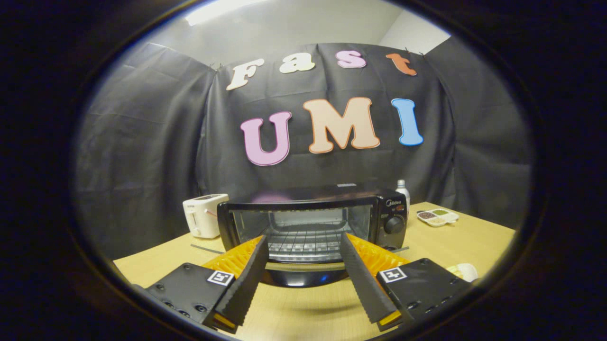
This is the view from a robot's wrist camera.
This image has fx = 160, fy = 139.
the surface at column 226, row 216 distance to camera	23.8 cm.
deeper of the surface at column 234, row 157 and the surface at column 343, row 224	The surface at column 234, row 157.
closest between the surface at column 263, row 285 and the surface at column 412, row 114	The surface at column 263, row 285.
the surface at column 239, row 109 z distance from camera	79.4 cm.
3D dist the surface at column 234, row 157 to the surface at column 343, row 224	69.9 cm.
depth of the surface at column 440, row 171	63.9 cm.
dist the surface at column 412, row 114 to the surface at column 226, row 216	93.6 cm.
